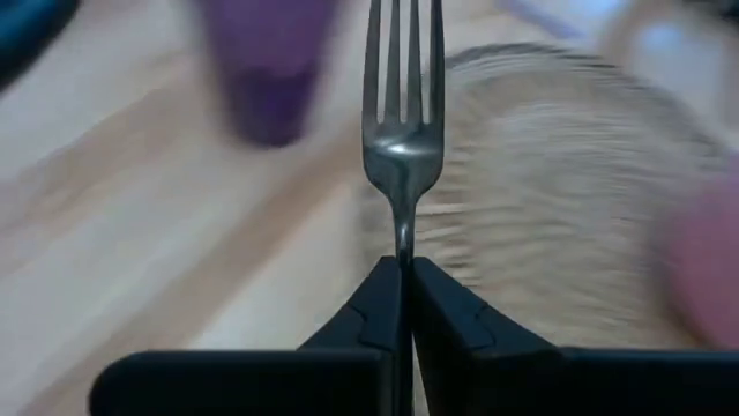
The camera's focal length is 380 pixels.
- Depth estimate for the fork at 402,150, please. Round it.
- 11 cm.
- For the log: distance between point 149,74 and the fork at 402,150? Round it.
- 23 cm.
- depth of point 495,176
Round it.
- 28 cm.
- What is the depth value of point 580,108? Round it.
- 33 cm.
